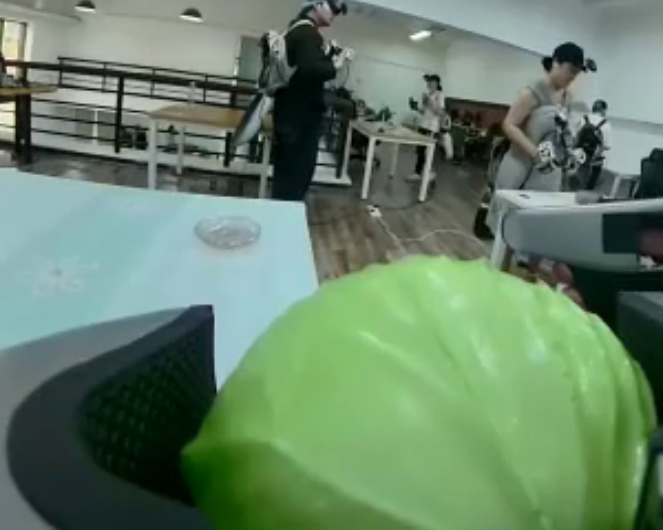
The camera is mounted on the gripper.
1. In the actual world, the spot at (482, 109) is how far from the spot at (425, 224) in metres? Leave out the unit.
3.68
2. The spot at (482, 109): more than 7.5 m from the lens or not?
No.
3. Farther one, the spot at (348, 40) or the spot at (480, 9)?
spot at (348, 40)
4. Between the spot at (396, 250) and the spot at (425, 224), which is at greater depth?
spot at (425, 224)
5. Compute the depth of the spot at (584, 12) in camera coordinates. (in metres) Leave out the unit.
2.81
